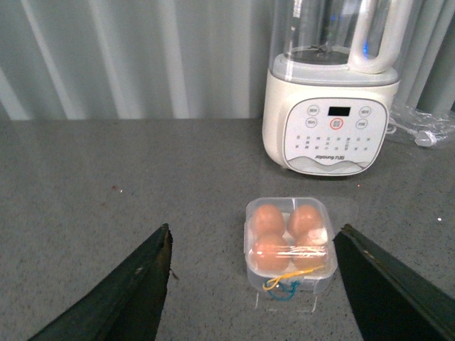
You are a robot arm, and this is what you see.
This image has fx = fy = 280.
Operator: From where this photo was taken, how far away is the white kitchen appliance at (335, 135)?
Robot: The camera is 17.1 in from the white kitchen appliance at (335, 135).
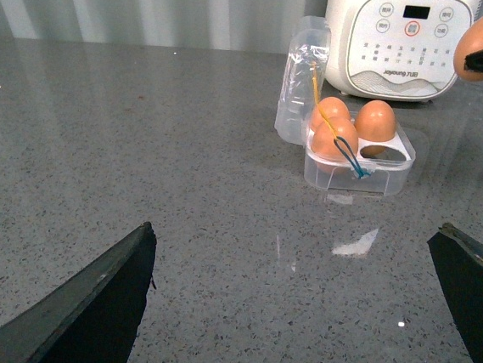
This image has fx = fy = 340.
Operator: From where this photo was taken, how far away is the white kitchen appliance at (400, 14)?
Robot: The camera is 16.8 in from the white kitchen appliance at (400, 14).
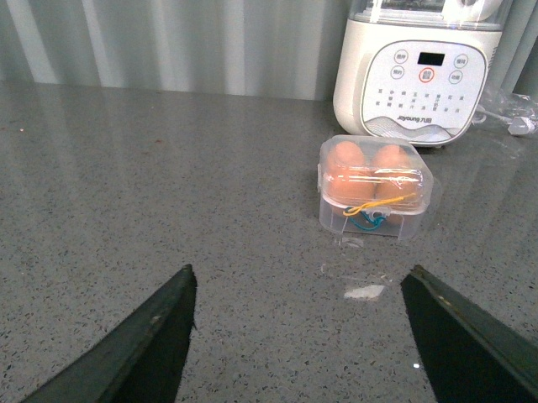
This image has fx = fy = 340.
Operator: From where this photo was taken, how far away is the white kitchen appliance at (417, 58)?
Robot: The camera is 16.7 in from the white kitchen appliance at (417, 58).
